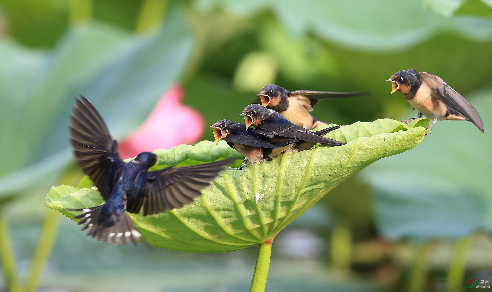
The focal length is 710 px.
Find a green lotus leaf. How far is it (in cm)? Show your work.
Pixel: (256, 189)
Endpoints: (49, 207), (421, 139)
Apparent span = sqrt((421 - 49)^2 + (207 - 139)^2) = 378 px
True span ≈ 48.0 cm
Distance = focal length * true span / apparent span = 710 * 48.0 / 378 = 90.2 cm
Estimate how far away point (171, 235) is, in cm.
94.6
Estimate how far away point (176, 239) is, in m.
0.955
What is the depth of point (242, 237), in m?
0.945
